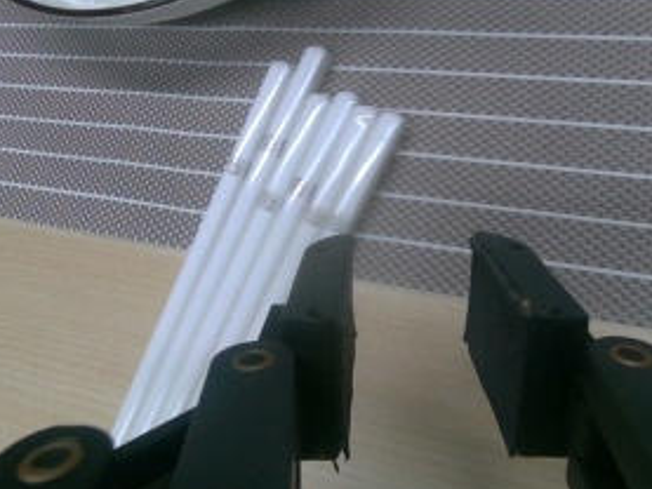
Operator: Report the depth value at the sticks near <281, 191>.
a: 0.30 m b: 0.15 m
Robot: b
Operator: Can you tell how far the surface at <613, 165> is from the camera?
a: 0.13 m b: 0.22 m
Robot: a
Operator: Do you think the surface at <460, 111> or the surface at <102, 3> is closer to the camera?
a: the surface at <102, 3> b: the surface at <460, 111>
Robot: b
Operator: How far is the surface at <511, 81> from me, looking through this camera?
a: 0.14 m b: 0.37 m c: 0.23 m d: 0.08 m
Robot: a
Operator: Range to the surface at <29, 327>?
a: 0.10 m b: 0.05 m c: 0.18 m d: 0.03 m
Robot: c
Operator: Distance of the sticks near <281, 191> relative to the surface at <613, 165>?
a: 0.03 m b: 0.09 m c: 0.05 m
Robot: b
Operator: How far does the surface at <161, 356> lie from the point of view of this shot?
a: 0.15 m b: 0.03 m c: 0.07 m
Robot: a
